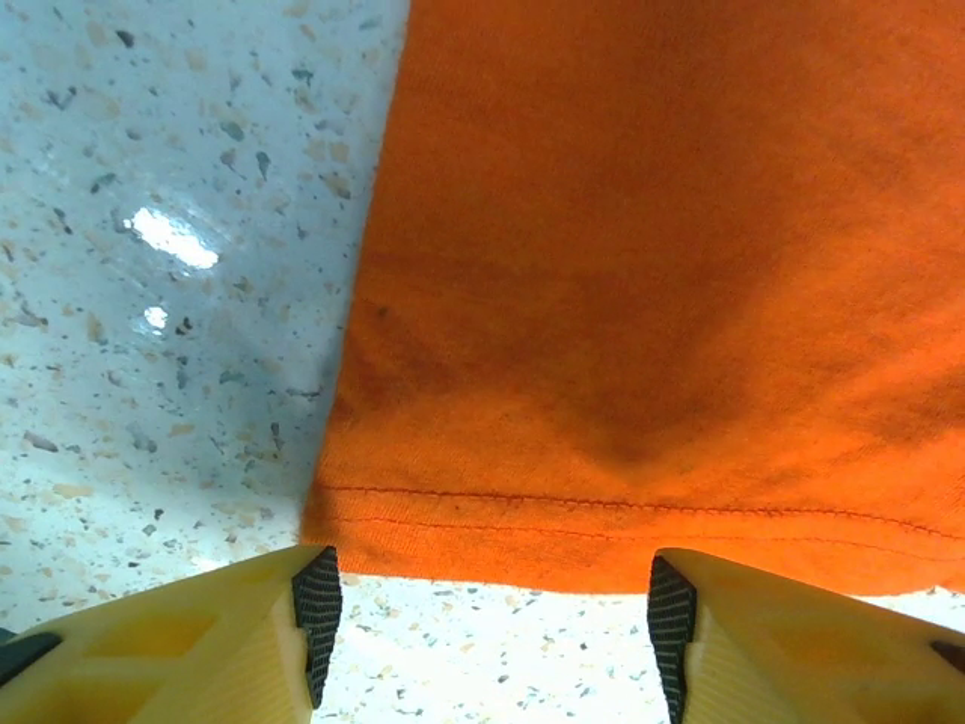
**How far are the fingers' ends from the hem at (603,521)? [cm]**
2.8 cm

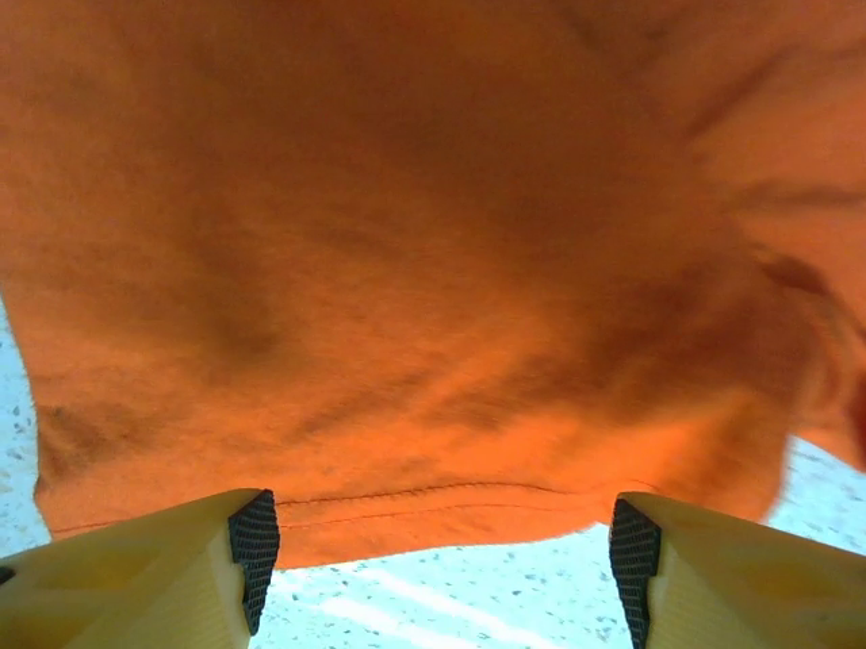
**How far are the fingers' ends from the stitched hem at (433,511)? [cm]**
4.5 cm

